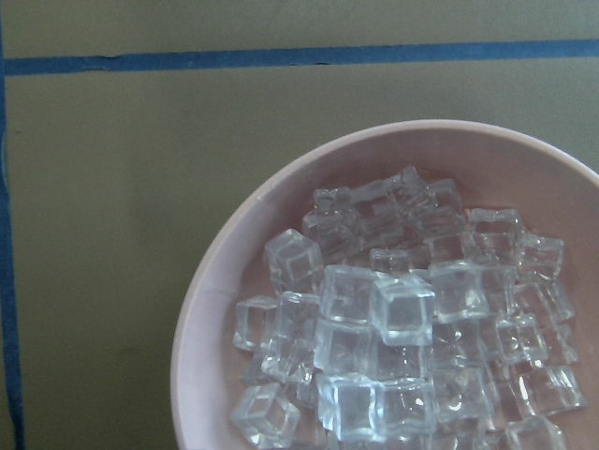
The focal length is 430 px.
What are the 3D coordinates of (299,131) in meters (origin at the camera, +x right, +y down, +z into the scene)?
(-0.001, -0.054, 0.257)

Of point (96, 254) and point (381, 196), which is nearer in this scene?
point (381, 196)

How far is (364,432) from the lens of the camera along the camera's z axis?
0.649 feet

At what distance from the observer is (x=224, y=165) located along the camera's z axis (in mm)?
257

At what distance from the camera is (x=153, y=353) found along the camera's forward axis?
0.861 ft

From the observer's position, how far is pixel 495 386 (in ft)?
0.699

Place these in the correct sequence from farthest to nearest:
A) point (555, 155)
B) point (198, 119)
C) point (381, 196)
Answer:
point (198, 119)
point (381, 196)
point (555, 155)

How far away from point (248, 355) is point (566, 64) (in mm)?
249

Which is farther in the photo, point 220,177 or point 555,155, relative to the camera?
point 220,177

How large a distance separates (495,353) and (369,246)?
3.15 inches

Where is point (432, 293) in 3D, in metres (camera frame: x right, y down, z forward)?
(0.062, 0.033, 0.202)

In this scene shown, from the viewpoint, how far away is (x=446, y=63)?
0.256m

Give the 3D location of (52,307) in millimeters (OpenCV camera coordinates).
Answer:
(-149, 51, 260)

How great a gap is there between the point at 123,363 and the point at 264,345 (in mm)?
107

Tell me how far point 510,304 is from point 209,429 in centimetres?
15.3

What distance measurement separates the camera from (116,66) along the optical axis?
25.3 cm

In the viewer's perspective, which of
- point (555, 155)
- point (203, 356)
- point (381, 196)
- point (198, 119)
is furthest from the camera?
point (198, 119)

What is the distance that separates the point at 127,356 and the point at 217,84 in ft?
0.564

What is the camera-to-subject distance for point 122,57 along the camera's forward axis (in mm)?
253

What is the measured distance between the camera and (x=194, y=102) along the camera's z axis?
25.5 centimetres

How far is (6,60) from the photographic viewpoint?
25.2 centimetres

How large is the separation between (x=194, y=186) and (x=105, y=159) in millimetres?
55

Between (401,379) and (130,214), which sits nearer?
(401,379)
